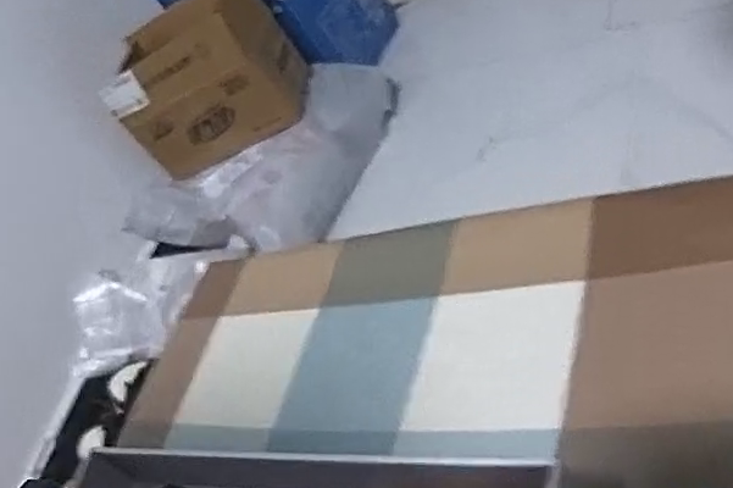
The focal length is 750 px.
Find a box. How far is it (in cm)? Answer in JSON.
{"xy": [211, 75], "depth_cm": 108.0}
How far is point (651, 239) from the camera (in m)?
0.270
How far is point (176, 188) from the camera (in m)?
1.199
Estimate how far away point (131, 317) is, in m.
1.081
